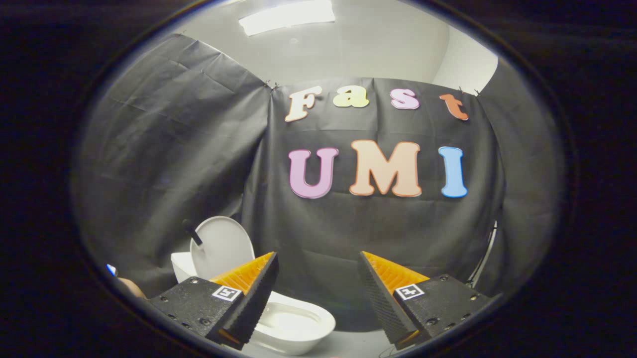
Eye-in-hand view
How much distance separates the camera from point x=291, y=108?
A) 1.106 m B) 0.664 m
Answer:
A
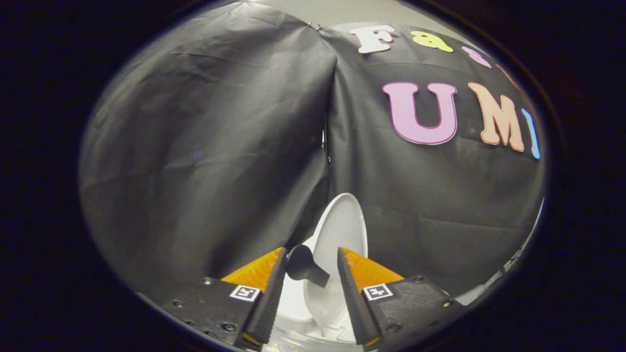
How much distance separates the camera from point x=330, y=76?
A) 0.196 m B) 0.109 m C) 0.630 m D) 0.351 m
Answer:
C
